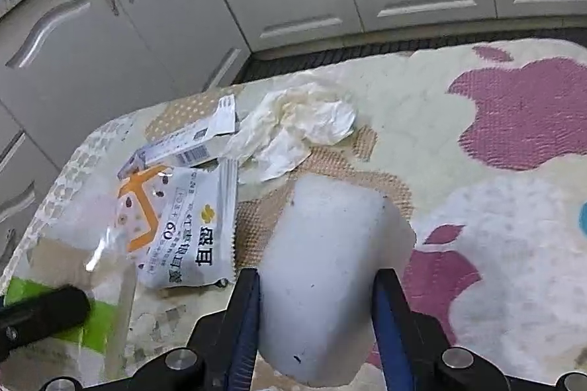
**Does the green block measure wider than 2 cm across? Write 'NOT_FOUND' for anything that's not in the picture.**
NOT_FOUND

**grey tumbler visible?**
nope

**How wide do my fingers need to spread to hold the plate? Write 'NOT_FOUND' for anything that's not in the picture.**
NOT_FOUND

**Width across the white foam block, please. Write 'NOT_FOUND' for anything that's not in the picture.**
3.3 cm

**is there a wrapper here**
yep

